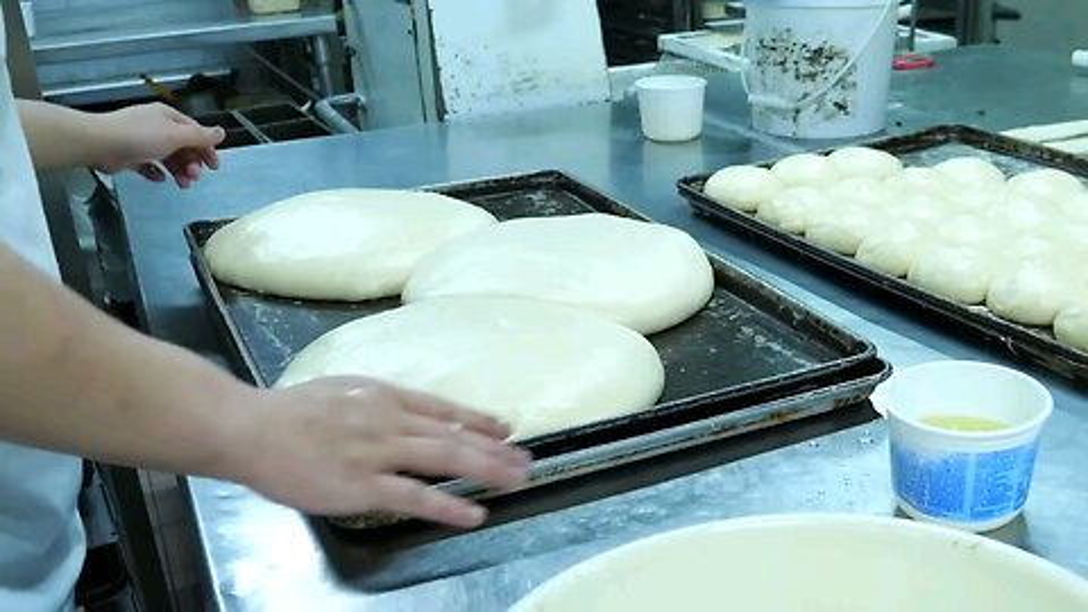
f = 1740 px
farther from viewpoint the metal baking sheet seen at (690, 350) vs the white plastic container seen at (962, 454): the metal baking sheet
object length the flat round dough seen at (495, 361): 0.28 m
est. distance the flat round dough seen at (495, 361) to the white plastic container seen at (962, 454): 0.37 m
